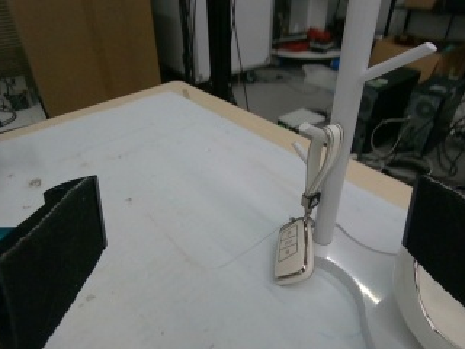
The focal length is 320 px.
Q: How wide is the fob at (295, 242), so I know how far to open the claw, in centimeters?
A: Around 3.7cm across.
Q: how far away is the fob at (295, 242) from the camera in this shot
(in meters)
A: It's roughly 0.315m from the lens.
